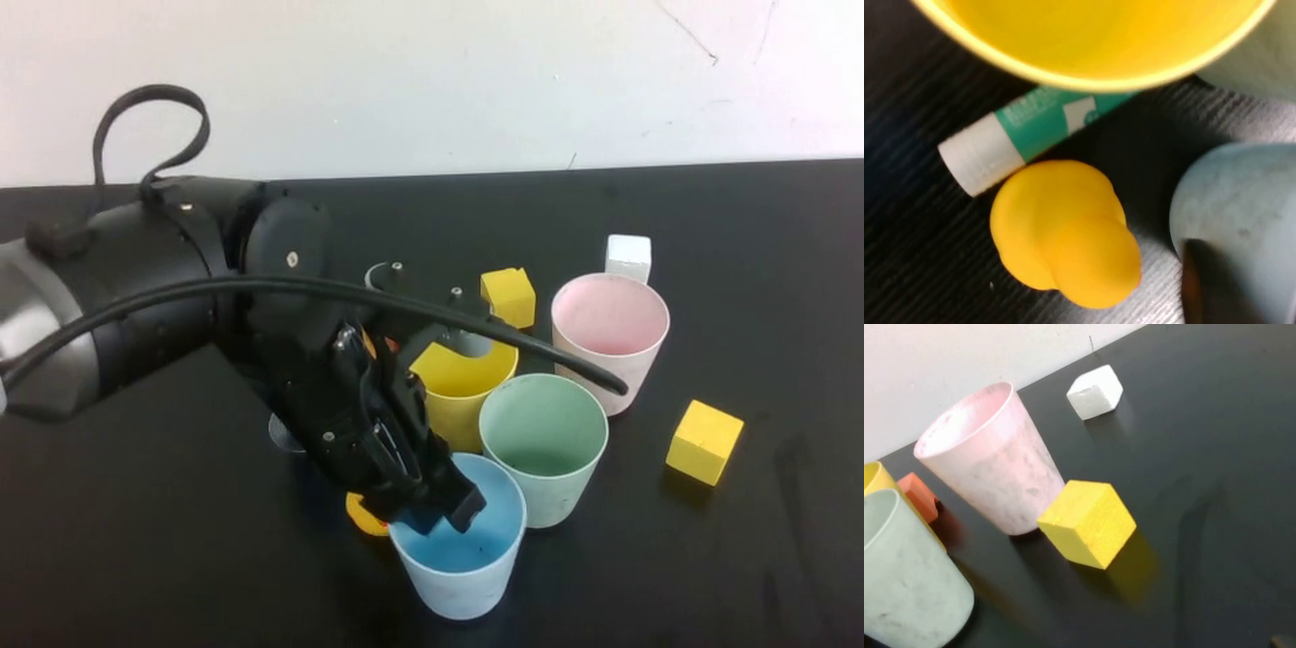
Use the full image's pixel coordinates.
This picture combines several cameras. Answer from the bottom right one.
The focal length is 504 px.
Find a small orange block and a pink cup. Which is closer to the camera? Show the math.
Small orange block: at (917, 494), depth ≈ 45.4 cm
Pink cup: at (995, 459), depth ≈ 31.8 cm
Compare the depths: 31.8 < 45.4
Answer: pink cup
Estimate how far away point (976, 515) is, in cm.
42.4
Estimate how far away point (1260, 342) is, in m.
0.39
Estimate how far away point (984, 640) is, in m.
0.30
